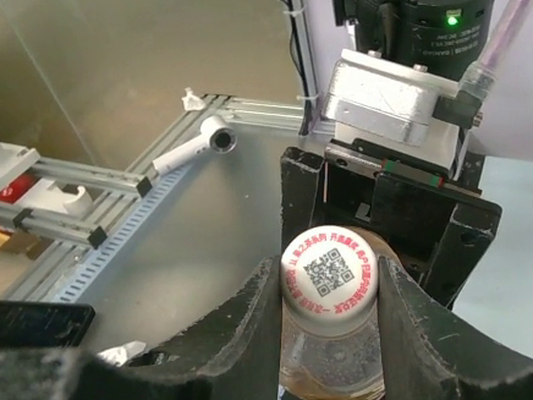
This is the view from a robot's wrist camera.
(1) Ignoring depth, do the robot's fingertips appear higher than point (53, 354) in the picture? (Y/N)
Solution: Y
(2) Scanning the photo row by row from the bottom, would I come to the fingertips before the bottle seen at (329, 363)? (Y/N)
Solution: N
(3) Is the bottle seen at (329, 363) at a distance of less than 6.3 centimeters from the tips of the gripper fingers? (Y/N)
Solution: Y
